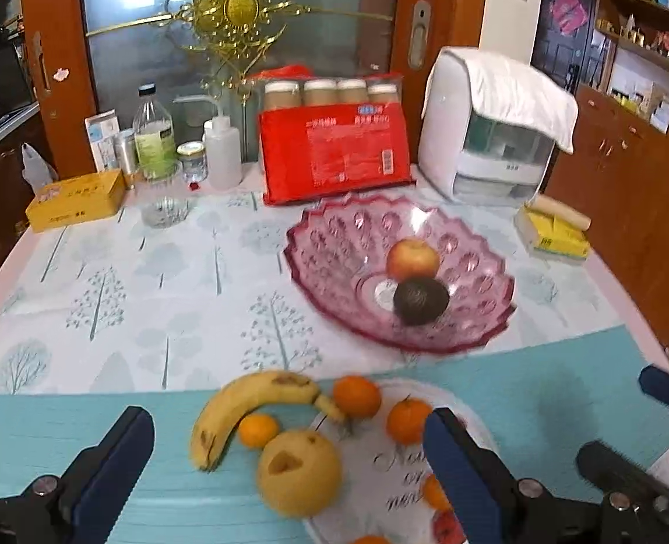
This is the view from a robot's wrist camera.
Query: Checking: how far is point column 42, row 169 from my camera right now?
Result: 132.5 cm.
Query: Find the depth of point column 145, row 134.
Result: 52.9 cm.
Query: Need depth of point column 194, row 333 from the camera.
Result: 37.2 cm.
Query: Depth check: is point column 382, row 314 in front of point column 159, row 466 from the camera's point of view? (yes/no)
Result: No.
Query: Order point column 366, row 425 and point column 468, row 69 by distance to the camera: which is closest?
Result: Point column 366, row 425.
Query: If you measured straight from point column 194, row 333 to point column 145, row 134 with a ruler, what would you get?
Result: 38.9 cm.
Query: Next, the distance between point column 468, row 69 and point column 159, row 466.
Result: 66.8 cm.
